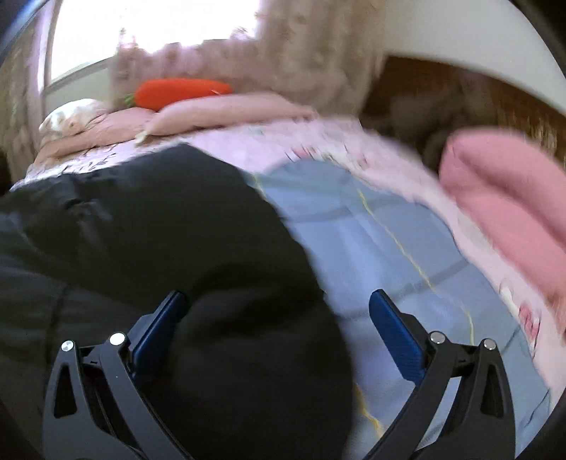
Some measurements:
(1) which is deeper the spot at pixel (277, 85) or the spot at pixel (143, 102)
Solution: the spot at pixel (277, 85)
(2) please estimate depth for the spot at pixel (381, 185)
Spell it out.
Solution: three hundred ninety-nine millimetres
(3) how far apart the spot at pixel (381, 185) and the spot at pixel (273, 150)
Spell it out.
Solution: two hundred seventy-six millimetres
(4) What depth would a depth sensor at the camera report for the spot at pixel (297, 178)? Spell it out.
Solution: three hundred eighty-seven millimetres
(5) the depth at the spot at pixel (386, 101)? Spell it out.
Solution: one thousand seventy-five millimetres
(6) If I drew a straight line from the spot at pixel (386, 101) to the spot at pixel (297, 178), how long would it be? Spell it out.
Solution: one thousand one hundred eighty-four millimetres
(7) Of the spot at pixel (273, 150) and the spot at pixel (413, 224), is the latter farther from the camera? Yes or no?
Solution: no
